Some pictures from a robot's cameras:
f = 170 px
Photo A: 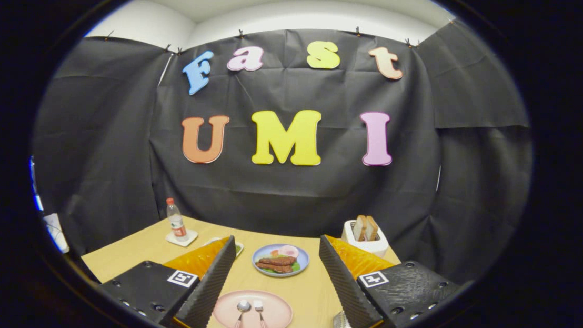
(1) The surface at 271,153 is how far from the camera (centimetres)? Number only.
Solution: 83.3
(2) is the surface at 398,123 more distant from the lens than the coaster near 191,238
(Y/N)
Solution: Y.
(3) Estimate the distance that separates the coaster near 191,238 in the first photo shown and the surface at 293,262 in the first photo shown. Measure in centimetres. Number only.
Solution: 43.1
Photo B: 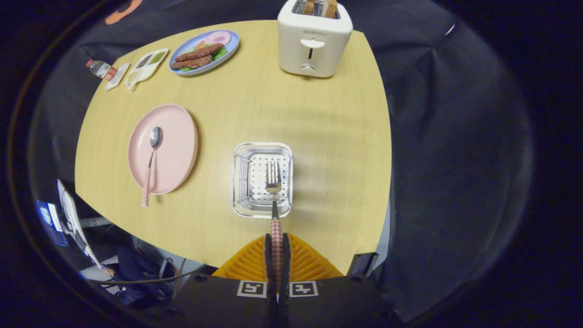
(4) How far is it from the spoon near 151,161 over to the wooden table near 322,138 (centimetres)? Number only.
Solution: 36.1
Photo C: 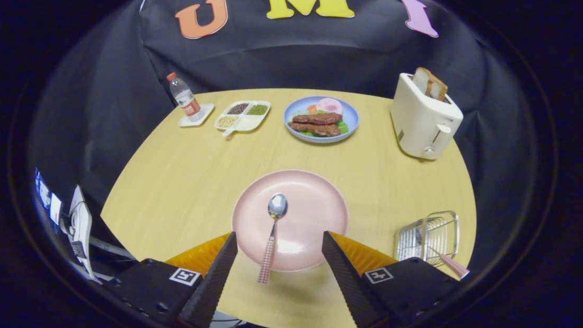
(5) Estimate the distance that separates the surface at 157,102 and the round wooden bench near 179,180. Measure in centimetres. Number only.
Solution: 72.7
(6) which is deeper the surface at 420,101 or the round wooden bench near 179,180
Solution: round wooden bench near 179,180
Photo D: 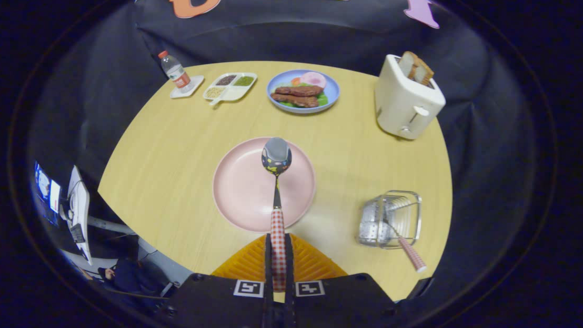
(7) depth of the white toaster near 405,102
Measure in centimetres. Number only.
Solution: 27.0
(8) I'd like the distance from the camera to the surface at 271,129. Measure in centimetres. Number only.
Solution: 39.2
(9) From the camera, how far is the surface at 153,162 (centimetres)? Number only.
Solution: 34.8
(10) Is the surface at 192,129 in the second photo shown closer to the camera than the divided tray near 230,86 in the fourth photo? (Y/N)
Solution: Y.
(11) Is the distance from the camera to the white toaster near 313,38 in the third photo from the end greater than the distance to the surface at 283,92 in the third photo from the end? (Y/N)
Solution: N.
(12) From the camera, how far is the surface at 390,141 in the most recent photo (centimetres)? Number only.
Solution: 37.3
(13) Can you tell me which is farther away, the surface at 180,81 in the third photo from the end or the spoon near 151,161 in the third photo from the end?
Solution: surface at 180,81 in the third photo from the end
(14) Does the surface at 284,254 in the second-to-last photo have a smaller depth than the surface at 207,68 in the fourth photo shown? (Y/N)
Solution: Y.
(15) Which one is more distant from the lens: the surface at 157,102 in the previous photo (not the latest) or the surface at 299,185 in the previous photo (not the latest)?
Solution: surface at 157,102 in the previous photo (not the latest)
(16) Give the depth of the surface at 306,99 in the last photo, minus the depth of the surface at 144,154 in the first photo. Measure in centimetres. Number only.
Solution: -38.0
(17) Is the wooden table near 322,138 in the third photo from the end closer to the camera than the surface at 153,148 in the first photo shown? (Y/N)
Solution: Y.
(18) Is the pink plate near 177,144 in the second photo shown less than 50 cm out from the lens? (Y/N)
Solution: Y.
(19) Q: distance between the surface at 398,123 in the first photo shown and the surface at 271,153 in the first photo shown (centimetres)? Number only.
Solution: 70.2
